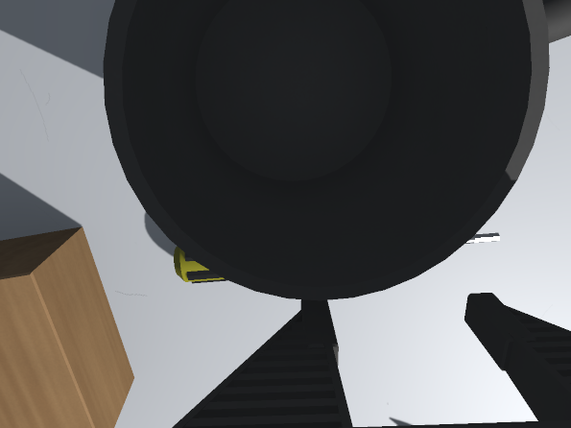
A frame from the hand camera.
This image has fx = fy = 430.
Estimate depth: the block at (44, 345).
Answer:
It's about 138 mm away.
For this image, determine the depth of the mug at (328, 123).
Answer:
156 mm.
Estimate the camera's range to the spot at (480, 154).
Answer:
Its depth is about 88 mm.
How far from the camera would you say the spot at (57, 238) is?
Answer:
Around 158 mm.
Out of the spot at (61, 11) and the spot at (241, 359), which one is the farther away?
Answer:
The spot at (241, 359) lies farther out.
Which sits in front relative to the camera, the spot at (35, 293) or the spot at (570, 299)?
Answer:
It's the spot at (35, 293).
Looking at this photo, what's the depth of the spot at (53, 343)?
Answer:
Looks like 138 mm.
